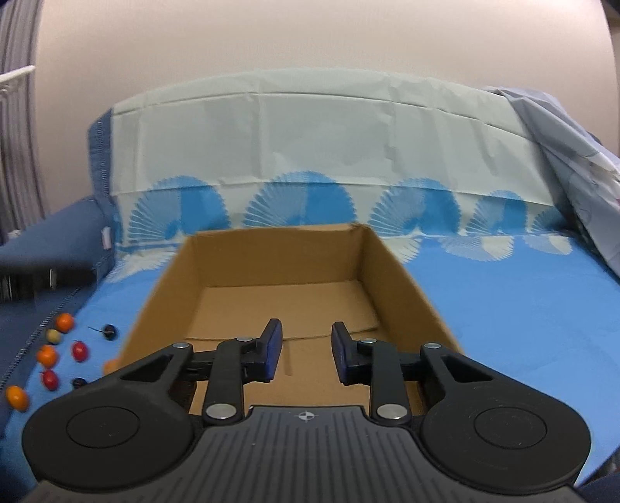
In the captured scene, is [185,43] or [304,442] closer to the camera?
[304,442]

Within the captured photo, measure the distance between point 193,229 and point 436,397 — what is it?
0.68 m

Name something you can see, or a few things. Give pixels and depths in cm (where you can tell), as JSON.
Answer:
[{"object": "open cardboard box", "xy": [387, 267], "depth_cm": 36.9}, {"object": "grey-blue cloth", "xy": [581, 162]}, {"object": "pale cover", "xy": [310, 139], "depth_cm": 63.1}]

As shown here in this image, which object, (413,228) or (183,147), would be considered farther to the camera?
(413,228)

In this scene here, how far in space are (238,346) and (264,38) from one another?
86.7 cm

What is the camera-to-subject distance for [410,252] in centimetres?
63.2

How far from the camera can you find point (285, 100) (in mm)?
601

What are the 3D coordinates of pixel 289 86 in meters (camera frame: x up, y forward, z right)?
(0.410, 0.594, -0.042)

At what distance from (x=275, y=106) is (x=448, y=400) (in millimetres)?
680

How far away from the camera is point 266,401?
28.9 centimetres

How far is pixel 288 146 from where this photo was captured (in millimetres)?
630

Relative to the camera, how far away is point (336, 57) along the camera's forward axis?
68.3 centimetres

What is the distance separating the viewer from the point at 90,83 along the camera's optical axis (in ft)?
2.02

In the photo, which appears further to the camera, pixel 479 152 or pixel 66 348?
pixel 479 152

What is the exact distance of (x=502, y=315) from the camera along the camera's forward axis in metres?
0.41

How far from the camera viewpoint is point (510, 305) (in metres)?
0.43

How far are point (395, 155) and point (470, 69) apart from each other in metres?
0.51

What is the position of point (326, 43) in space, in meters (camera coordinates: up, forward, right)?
(0.627, 0.662, 0.055)
